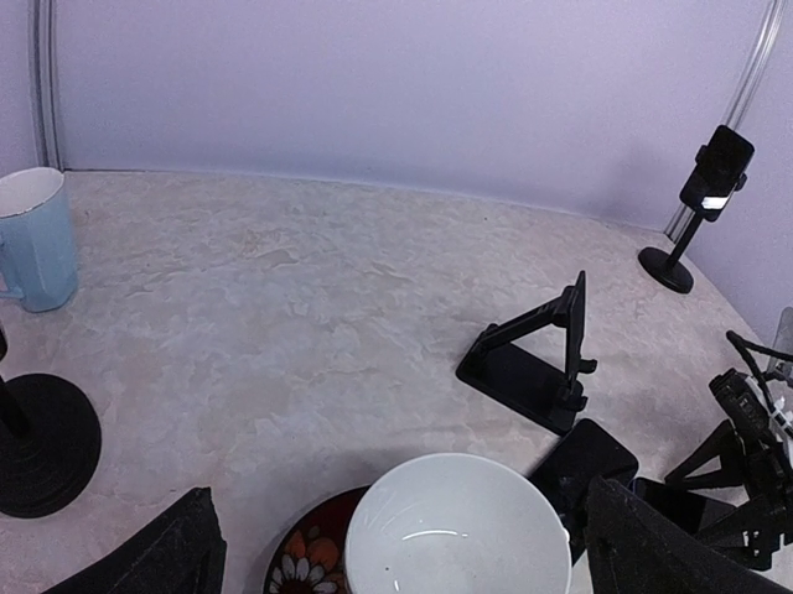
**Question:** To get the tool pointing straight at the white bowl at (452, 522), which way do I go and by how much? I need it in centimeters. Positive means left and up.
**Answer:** (-3.1, -13.2)

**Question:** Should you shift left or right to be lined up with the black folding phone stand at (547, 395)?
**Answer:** right

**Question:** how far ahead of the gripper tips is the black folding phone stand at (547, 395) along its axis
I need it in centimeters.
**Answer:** 23.2

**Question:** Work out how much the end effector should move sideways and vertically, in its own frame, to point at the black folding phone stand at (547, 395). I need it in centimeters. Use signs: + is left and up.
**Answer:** (-13.4, -15.5)

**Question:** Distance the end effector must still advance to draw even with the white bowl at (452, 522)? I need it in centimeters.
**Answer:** 8.7

